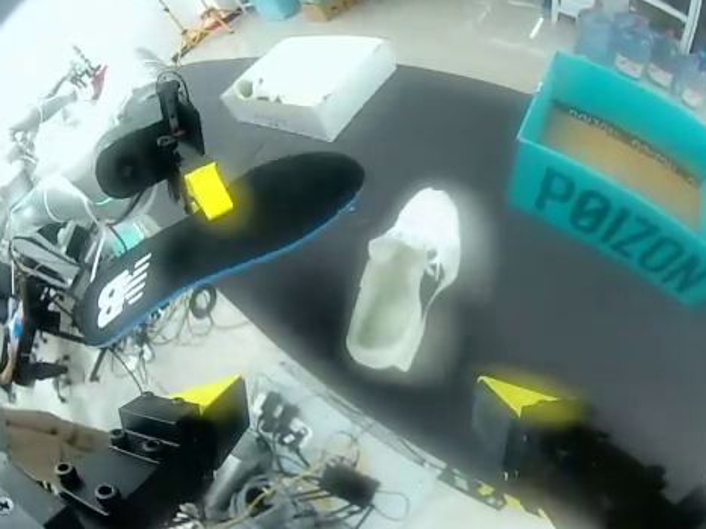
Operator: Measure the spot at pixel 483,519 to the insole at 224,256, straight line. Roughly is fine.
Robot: 126 centimeters
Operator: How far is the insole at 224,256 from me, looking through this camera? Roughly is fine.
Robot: 20 centimeters
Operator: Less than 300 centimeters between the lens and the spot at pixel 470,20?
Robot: Yep
